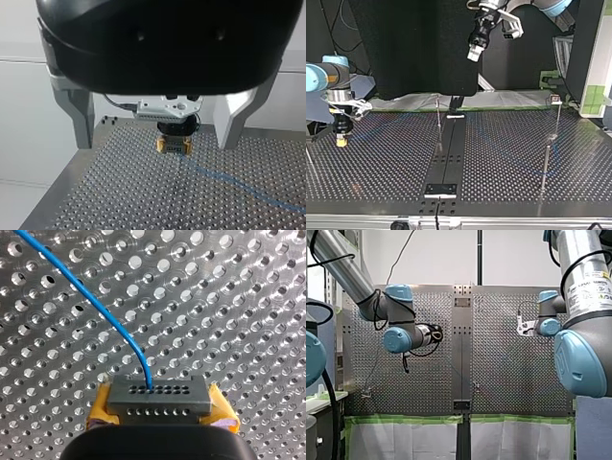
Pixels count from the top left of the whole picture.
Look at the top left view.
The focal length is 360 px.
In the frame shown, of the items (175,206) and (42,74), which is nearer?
(175,206)

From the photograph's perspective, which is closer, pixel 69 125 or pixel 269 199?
pixel 269 199

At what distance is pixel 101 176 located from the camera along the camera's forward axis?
791mm

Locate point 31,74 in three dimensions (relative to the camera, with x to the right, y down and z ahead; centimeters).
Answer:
(-54.8, -18.3, 160.8)

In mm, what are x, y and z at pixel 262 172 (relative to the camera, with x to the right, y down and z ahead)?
(242, 127, 818)

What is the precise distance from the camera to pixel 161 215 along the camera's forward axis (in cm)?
67.8

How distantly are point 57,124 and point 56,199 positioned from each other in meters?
1.04

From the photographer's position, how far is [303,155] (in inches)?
34.84

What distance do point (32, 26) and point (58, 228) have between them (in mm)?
1344

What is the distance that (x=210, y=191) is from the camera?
29.49 inches

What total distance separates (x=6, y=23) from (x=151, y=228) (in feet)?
4.86

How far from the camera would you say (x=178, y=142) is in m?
0.70

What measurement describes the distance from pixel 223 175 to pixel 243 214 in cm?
12.7

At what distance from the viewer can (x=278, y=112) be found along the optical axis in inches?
59.42

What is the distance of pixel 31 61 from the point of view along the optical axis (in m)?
1.58

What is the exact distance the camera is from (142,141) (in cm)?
94.7
